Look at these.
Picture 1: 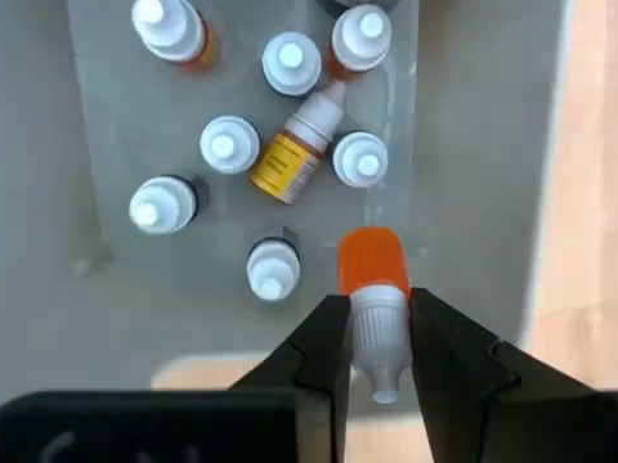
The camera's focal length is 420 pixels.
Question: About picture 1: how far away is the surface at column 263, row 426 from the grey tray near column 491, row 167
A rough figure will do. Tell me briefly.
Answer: About 10 cm apart.

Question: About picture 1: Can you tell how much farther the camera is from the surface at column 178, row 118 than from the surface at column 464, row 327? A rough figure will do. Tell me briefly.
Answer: Approximately 8 cm.

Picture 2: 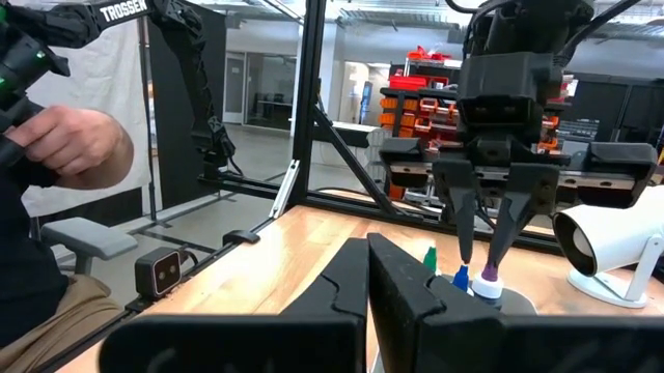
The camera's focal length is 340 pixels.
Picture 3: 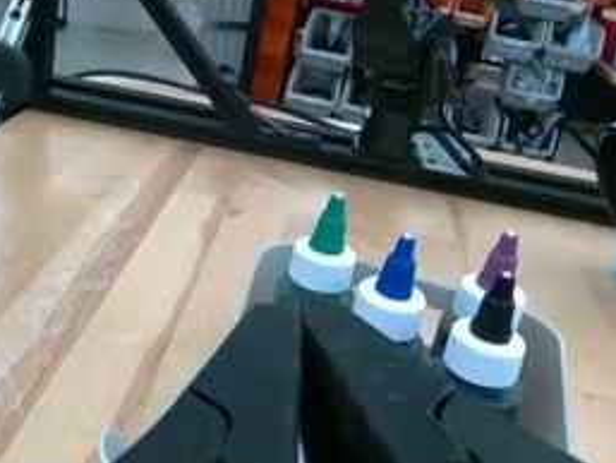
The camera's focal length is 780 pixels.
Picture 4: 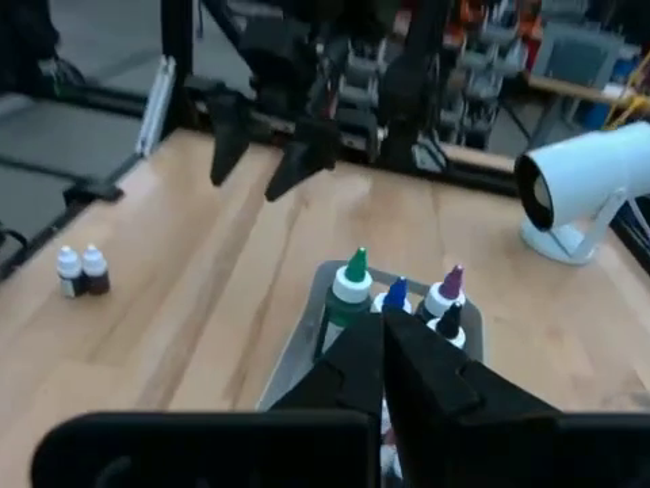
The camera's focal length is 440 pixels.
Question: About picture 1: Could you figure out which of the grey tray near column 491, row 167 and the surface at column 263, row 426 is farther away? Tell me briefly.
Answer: Farther: the grey tray near column 491, row 167

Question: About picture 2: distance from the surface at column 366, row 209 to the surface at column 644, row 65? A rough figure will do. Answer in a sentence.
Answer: It's about 493 cm.

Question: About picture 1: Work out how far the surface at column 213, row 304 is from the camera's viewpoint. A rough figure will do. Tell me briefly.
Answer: Maybe 16 cm.

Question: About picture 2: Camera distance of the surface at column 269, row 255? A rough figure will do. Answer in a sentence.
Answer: The depth is 54 cm.

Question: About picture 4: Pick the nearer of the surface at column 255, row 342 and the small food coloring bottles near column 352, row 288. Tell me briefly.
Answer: The small food coloring bottles near column 352, row 288.

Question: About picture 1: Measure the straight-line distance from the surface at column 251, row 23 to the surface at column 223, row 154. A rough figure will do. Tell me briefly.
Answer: roughly 6 cm

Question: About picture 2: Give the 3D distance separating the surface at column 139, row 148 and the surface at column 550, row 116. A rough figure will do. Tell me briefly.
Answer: roughly 275 cm

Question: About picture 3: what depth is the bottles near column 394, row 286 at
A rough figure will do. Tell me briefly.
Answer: Looks like 31 cm.

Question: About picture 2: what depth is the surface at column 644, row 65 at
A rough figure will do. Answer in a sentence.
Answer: It's about 388 cm away.

